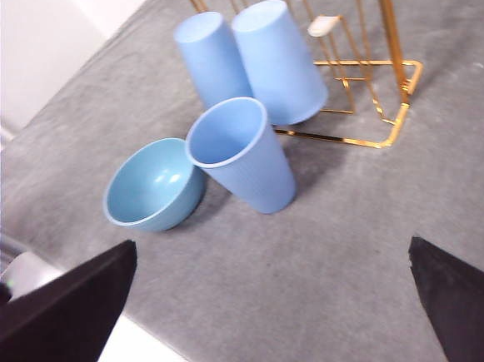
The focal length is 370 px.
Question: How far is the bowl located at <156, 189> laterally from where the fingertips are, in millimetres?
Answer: left by 149 millimetres

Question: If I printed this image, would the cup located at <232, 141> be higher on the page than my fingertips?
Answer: yes

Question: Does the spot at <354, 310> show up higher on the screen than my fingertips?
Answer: no

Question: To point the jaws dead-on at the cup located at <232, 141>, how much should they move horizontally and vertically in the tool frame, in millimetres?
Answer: left by 44 millimetres and down by 52 millimetres

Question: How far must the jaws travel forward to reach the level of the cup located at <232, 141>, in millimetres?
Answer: 271 millimetres

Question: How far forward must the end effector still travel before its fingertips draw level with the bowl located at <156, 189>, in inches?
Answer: 13.0 inches

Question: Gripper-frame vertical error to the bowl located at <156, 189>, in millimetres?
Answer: down by 135 millimetres

